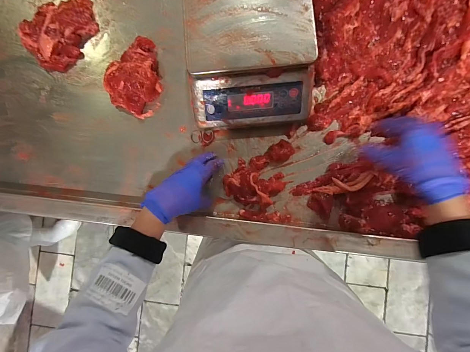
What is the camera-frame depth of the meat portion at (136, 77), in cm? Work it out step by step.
Edges: (138, 36), (138, 118)
Real span across the line of sight ~ 17.5 cm
Span in the image = 118 - 36 = 82 px
Focal length ~ 260 px
Depth = focal length * real span / span in the image = 260 * 17.5 / 82 = 55.5 cm
